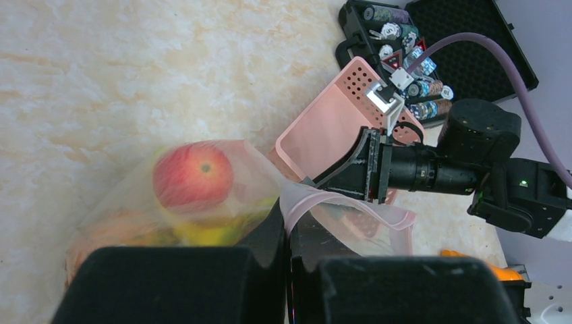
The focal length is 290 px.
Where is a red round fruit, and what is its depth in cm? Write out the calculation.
Location: (193, 175)
Edges: (185, 145), (199, 210)
Size in pixels = sqrt((199 - 185)^2 + (210 - 145)^2) = 66 px
Physical size: about 6.7 cm
Depth = focal length * physical size / size in pixels = 290 * 6.7 / 66 = 29.4 cm
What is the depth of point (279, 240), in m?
0.09
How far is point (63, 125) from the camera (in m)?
0.36
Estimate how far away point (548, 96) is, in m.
0.71
